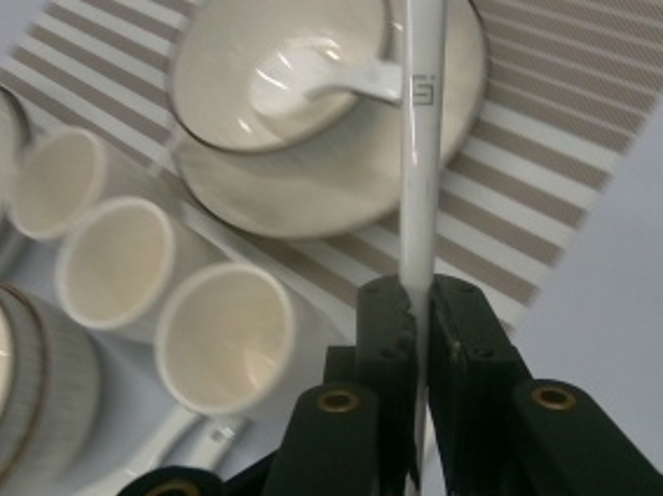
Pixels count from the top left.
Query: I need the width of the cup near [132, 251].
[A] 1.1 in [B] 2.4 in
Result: B
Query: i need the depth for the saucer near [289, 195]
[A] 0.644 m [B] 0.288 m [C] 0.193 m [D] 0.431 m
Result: B
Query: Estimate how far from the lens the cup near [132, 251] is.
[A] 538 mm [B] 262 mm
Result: B
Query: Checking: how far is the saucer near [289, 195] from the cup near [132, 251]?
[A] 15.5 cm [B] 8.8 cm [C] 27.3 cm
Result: B
